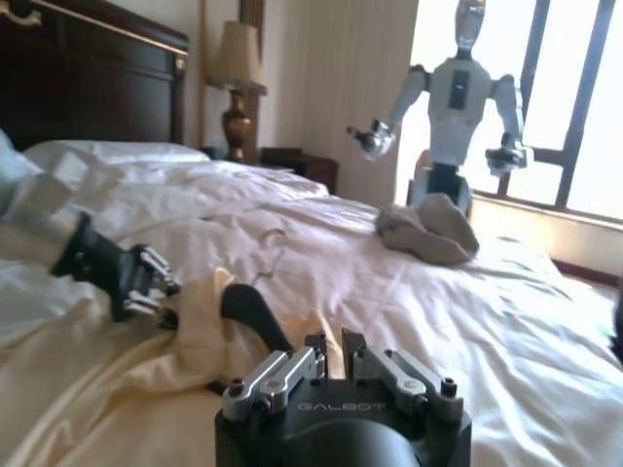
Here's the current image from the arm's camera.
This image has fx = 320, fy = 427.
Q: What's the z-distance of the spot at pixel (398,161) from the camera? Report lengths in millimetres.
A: Around 3258 millimetres.
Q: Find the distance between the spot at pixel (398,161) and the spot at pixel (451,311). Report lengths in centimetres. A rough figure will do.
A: 277 centimetres
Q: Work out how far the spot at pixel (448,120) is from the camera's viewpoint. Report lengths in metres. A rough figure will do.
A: I'd say 1.57 metres.
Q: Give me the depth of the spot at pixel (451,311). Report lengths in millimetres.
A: Estimated at 647 millimetres.
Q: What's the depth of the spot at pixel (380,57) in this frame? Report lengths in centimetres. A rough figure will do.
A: Somewhere near 326 centimetres.
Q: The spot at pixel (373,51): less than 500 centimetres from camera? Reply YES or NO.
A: YES.
